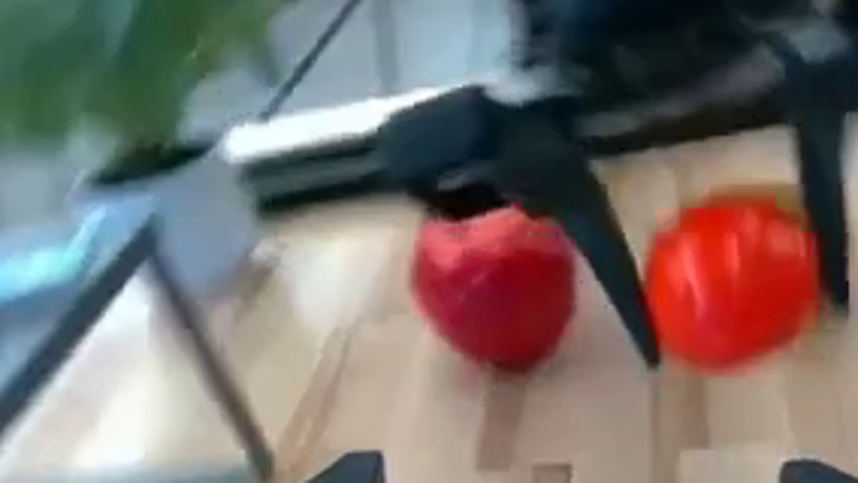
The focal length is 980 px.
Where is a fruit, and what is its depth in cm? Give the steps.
Pixel: (490, 258)
Opposite edges: (412, 289), (572, 289)
Apparent size = 572 - 412 = 160 px
True size ≈ 7.3 cm
Distance from the camera = focal length * true size / apparent size = 980 * 7.3 / 160 = 44.7 cm
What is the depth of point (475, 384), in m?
0.47
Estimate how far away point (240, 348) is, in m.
0.55
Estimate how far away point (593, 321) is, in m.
0.48
